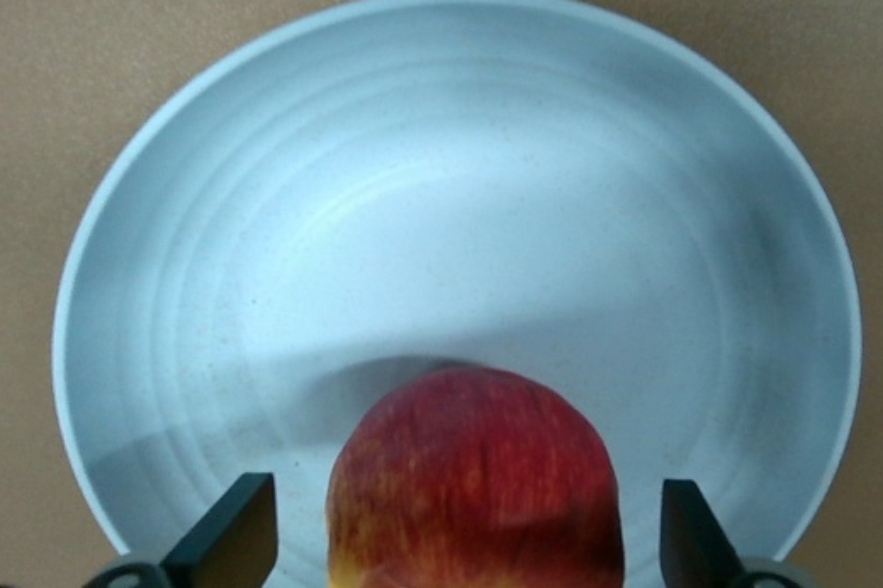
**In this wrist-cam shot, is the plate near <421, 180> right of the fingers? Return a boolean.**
False

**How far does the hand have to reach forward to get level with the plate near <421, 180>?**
About 0.8 cm

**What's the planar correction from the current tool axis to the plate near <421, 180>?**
Left 1.2 cm; up 8.4 cm

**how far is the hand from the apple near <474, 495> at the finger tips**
About 3.8 cm

